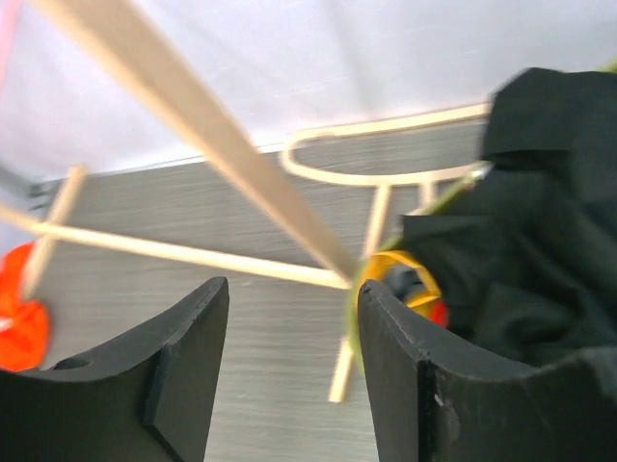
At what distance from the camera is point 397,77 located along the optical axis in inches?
20.56

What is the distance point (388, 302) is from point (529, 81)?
307 mm

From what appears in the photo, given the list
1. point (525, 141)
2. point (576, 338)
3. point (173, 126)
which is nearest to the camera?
point (173, 126)

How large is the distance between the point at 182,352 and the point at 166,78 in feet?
0.424

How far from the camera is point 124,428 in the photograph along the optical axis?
0.061m

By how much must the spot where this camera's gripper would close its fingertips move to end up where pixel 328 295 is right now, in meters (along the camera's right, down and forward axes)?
(0.031, 0.062, 0.383)

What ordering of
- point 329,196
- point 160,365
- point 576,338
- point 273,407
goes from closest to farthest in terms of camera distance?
point 160,365
point 576,338
point 273,407
point 329,196

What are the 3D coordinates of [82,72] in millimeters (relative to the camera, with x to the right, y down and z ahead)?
(-304, -213, 551)

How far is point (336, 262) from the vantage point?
1.305 ft

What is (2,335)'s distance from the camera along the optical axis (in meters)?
0.643

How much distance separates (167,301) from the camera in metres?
0.615

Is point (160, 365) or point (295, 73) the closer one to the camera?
point (160, 365)

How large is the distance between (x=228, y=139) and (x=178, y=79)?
0.147 ft

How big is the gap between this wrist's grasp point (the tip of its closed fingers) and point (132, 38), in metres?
0.112

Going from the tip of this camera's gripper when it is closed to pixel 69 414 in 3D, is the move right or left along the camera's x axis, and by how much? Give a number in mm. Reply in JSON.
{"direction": "left", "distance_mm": 22}

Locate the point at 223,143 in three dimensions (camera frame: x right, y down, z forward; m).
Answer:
(-0.045, -0.045, 0.216)

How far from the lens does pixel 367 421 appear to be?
1.514ft

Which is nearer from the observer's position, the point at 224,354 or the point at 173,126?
the point at 173,126

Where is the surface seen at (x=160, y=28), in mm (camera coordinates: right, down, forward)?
(-172, -235, 478)

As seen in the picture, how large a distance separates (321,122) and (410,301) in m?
0.353

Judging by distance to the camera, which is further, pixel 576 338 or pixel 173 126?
pixel 576 338

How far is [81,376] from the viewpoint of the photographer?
0.189ft

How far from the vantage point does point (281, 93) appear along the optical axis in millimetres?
566

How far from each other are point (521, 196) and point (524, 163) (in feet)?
0.083

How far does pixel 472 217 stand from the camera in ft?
1.027

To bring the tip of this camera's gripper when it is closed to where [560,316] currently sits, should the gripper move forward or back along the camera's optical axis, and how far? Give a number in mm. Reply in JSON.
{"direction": "forward", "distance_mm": 111}

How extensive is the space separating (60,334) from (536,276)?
0.693 meters
